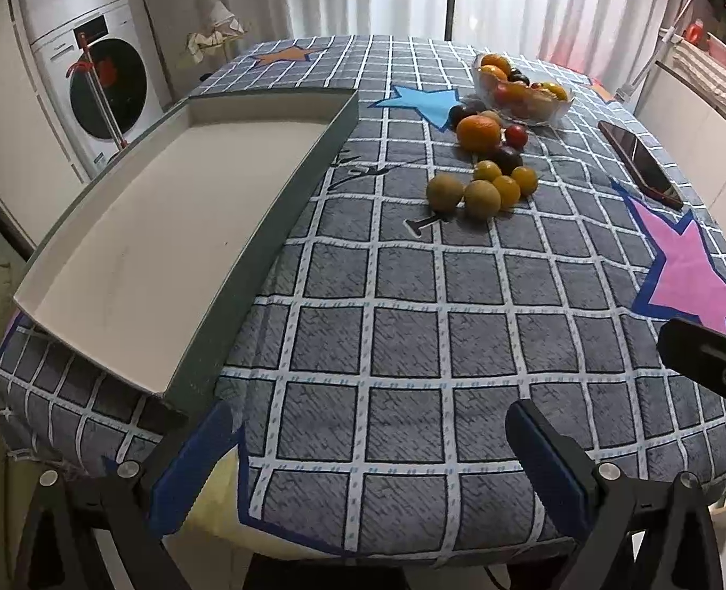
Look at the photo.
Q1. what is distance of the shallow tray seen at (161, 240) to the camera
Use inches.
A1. 8.0

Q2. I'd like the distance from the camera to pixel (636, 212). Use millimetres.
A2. 223

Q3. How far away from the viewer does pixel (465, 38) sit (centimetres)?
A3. 117.9

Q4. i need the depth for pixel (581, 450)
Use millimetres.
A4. 69

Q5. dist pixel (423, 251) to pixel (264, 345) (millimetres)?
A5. 106

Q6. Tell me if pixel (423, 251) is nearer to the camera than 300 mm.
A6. Yes

